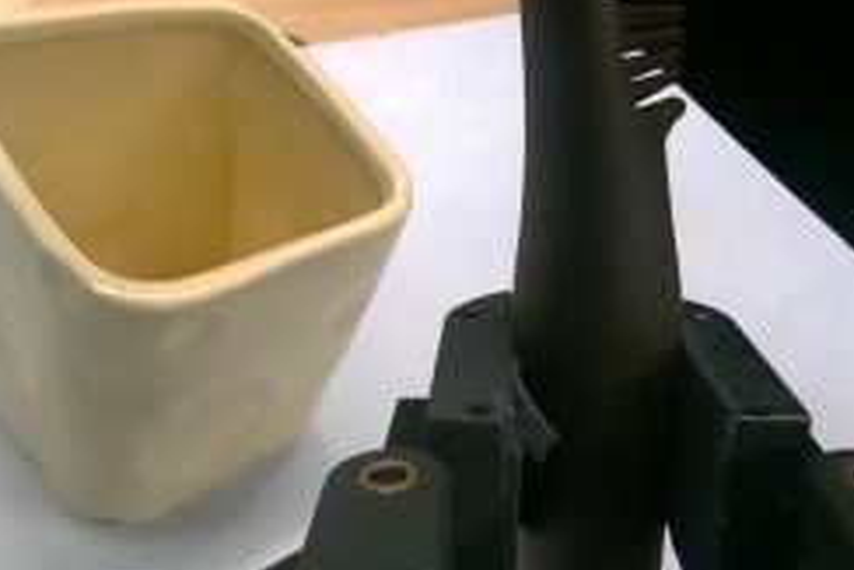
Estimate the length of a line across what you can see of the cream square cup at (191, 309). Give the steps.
Real span ≈ 12.8 cm
Opposite edges: (143, 5), (220, 485)
Apparent span = sqrt((220 - 143)^2 + (485 - 5)^2) = 486 px
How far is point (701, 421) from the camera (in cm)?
8.4
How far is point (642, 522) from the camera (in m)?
0.094
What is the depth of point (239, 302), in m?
0.148
